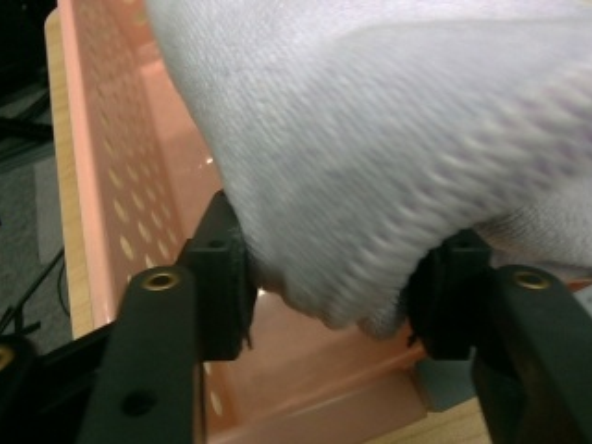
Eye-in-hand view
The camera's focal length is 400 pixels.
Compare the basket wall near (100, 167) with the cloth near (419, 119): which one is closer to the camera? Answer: The cloth is nearer the lens.
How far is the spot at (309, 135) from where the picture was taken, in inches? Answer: It's about 3.3 inches away.
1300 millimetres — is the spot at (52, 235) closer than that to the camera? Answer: yes
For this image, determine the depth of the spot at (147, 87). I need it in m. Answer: Estimated at 0.270 metres.
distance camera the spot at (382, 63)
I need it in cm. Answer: Roughly 7.0 centimetres from the viewpoint.
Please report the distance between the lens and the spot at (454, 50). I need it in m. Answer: I'd estimate 0.065 metres.
